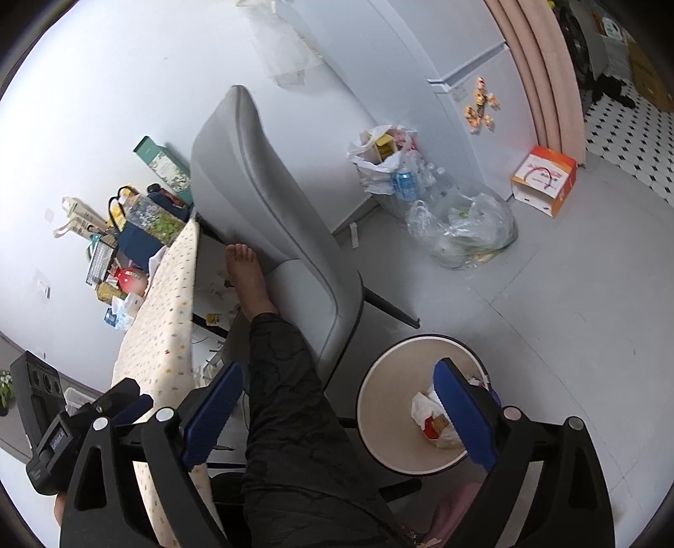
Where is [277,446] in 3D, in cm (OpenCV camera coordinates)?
(-7.9, 20.9, 29.3)

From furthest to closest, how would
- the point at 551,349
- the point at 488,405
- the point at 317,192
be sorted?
the point at 317,192
the point at 551,349
the point at 488,405

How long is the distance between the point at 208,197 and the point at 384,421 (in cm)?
71.4

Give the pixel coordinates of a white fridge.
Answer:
[463, 63]

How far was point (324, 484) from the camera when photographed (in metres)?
0.251

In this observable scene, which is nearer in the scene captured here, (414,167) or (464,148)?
(464,148)

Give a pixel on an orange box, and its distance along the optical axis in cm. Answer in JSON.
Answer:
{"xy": [545, 179], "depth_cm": 65.1}

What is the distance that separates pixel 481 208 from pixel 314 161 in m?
0.732

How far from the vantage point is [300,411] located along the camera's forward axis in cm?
36.2

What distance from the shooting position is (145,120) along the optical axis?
0.642 m

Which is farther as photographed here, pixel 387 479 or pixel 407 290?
pixel 407 290

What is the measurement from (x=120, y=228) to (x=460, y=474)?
132.5 cm

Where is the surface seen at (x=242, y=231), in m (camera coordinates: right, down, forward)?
(-0.272, -0.166, 0.700)

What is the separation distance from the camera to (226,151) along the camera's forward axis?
1.667 ft

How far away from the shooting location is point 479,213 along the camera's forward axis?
66.5cm

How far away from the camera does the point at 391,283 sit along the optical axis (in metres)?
1.041

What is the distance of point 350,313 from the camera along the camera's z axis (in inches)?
21.97

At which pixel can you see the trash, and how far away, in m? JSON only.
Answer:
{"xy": [426, 411], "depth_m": 0.542}

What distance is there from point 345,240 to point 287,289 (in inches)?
28.01

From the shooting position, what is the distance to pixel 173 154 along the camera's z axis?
0.782 m
